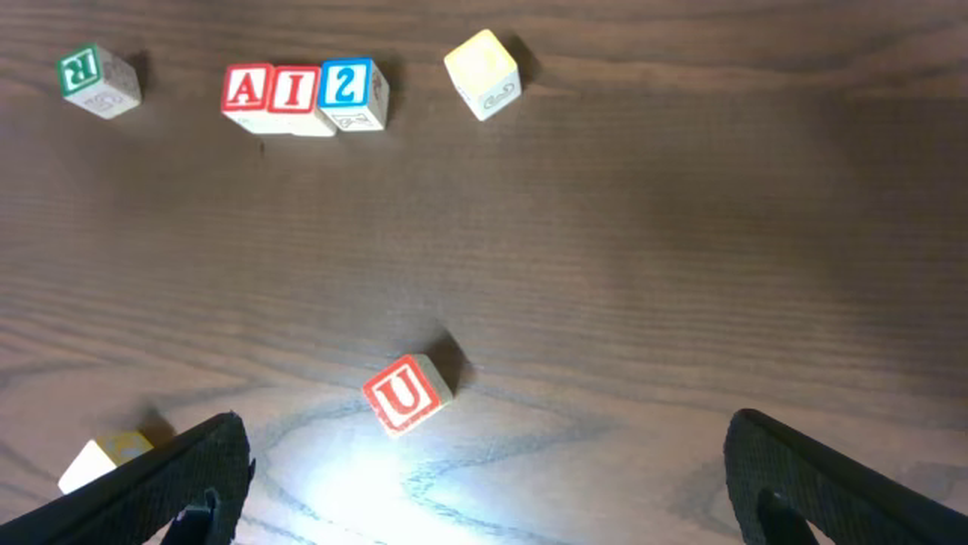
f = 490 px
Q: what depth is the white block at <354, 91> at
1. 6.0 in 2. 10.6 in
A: 2
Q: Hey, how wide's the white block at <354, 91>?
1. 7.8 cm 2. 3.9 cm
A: 2
